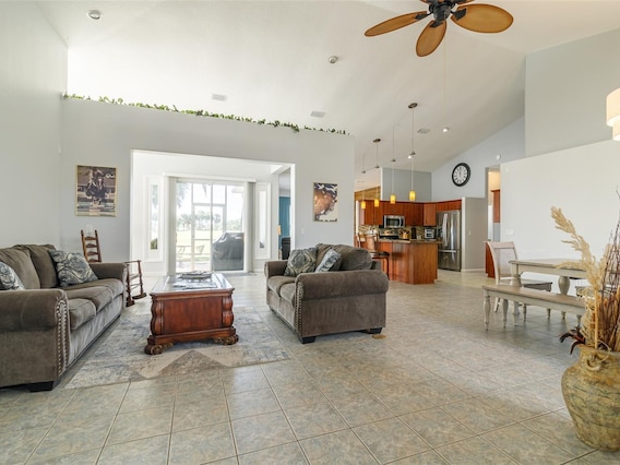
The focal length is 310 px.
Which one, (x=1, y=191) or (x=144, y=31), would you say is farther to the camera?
(x=144, y=31)

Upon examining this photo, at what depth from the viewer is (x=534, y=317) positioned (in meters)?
4.22

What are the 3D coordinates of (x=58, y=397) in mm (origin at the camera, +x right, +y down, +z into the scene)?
(-1664, 1097, 2144)

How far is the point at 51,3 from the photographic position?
3.98 meters

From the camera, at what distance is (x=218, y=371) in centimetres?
253

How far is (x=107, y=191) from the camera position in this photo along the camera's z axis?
17.0ft

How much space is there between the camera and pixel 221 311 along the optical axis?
124 inches

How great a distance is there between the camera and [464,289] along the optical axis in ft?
20.4

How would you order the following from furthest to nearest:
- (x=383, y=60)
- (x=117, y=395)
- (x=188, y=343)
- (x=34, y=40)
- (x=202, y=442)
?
(x=383, y=60)
(x=34, y=40)
(x=188, y=343)
(x=117, y=395)
(x=202, y=442)

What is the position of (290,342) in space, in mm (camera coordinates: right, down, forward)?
(-189, 1118, 3201)

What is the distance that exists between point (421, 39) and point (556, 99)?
3.89m

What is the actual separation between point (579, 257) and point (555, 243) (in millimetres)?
556

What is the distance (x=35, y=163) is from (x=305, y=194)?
13.4 feet

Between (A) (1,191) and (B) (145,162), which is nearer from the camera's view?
(A) (1,191)

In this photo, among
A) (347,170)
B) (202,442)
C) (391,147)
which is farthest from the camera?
(391,147)

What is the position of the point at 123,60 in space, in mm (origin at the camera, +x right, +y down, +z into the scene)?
(-2899, -2687, 5014)

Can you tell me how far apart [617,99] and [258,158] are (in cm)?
504

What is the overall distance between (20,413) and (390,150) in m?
8.91

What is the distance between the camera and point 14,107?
3488 millimetres

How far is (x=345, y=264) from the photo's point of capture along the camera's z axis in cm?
363

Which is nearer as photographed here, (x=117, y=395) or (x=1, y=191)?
(x=117, y=395)

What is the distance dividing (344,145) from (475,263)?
5.86 meters

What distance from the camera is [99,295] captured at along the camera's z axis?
312cm
